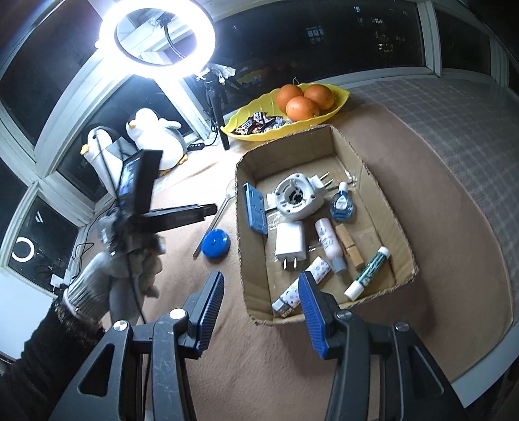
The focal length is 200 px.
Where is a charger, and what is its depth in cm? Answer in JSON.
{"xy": [290, 241], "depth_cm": 24.3}
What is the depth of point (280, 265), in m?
0.259
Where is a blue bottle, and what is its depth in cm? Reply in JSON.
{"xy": [342, 203], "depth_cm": 24.9}
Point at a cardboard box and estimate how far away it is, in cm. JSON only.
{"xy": [379, 208], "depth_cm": 20.2}
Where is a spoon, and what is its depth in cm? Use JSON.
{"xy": [224, 203], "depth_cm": 36.3}
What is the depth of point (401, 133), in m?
0.292
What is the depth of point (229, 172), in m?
0.412
